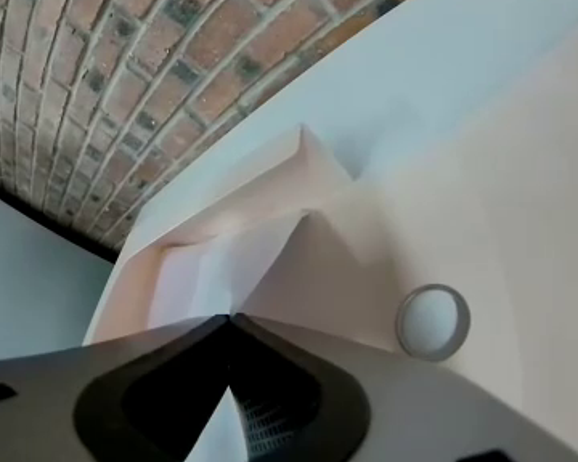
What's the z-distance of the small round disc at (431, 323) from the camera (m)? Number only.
0.093
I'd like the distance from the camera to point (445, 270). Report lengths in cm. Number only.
9.8
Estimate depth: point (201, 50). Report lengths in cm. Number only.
25.4
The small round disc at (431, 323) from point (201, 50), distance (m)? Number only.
0.360
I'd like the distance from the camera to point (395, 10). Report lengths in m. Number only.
0.205
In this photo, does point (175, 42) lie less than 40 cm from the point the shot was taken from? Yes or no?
Yes
